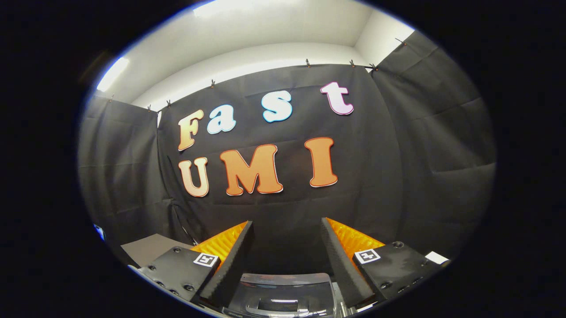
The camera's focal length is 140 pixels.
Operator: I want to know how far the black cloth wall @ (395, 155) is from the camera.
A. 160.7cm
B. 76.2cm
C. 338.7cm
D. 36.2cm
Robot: B
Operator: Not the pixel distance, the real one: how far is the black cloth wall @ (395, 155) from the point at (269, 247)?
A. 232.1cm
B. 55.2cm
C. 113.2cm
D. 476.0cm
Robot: C
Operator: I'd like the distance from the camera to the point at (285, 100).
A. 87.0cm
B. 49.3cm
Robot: A
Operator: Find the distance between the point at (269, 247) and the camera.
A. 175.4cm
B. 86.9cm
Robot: B
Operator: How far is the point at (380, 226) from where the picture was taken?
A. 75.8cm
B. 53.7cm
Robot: A
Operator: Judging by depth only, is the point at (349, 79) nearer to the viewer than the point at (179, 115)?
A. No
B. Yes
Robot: B
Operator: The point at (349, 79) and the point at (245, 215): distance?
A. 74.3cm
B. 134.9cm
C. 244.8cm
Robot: B
